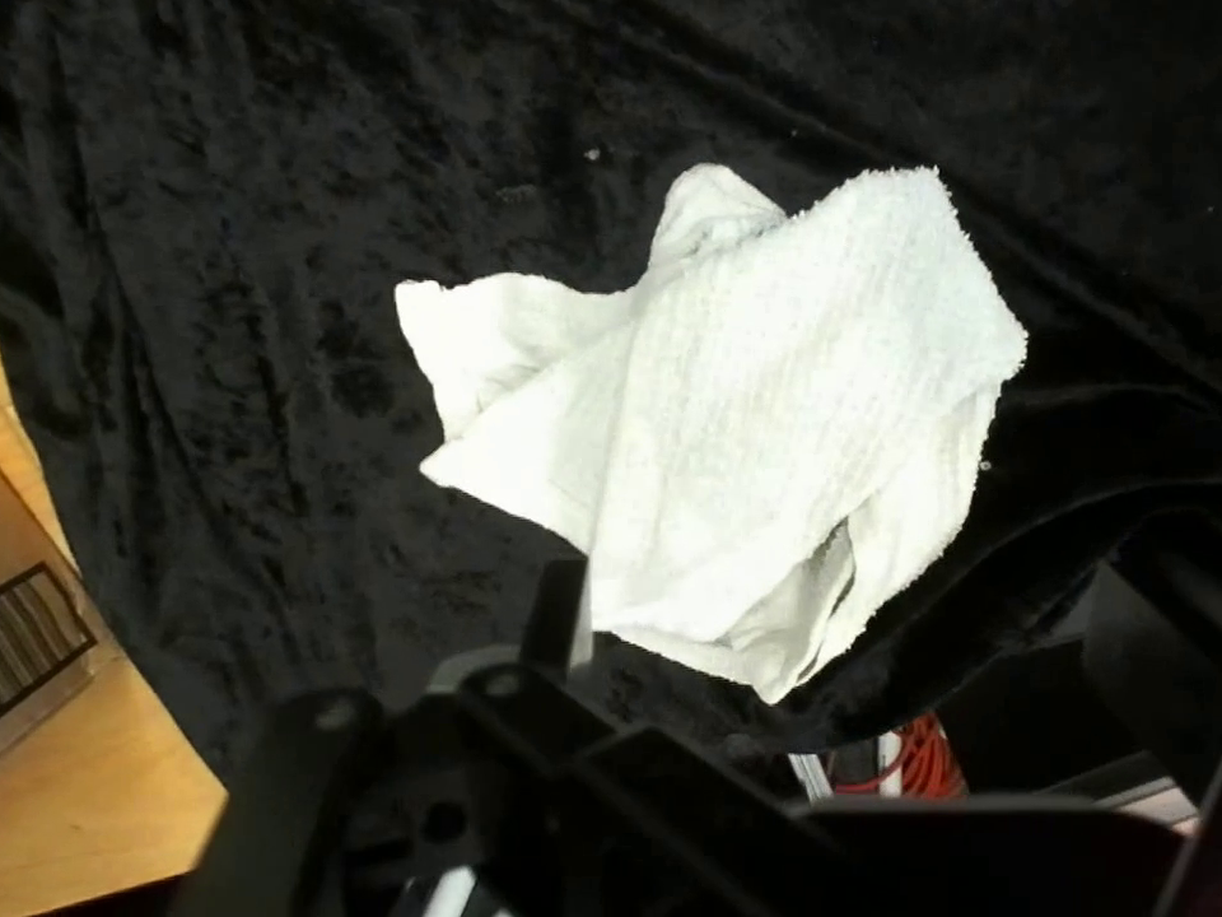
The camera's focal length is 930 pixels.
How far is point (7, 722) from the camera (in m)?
0.32
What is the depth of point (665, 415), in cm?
27.8
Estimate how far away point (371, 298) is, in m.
0.33
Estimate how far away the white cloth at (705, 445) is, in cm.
29.2
